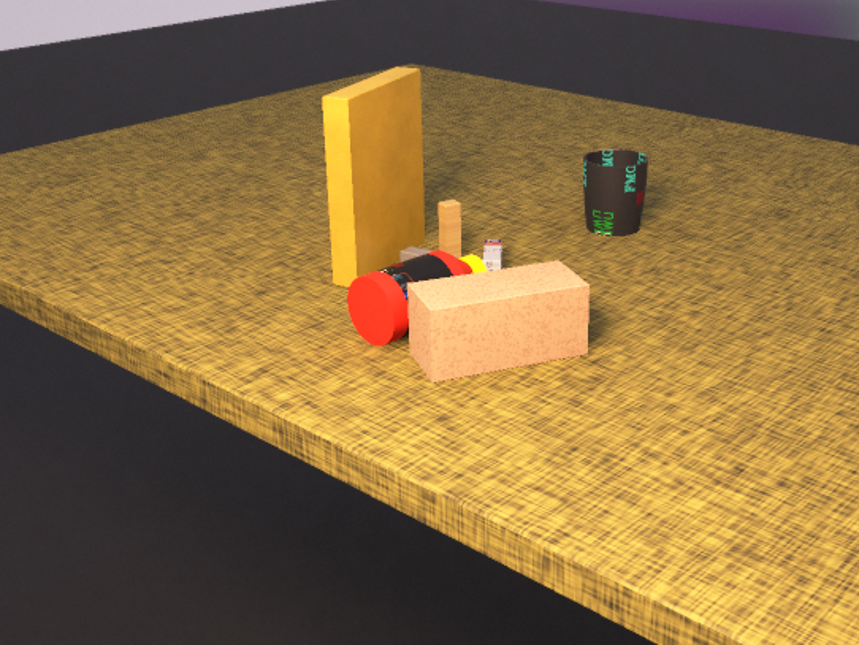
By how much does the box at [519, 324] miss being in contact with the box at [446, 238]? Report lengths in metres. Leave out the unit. 0.163
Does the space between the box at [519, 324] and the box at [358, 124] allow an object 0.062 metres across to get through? yes
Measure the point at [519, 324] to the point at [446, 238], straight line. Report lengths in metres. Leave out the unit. 0.217
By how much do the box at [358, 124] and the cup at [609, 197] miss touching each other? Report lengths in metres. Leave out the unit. 0.155
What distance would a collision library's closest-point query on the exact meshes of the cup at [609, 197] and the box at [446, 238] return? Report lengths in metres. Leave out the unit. 0.141
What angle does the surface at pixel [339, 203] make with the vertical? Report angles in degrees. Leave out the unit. 0
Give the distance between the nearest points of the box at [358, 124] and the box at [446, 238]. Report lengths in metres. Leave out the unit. 0.034
